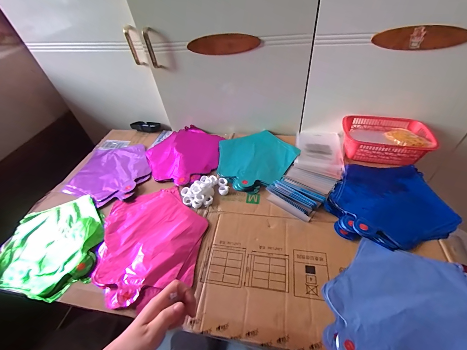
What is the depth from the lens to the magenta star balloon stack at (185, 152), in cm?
71.0
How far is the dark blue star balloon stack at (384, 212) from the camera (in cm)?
53.2
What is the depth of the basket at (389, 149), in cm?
63.1
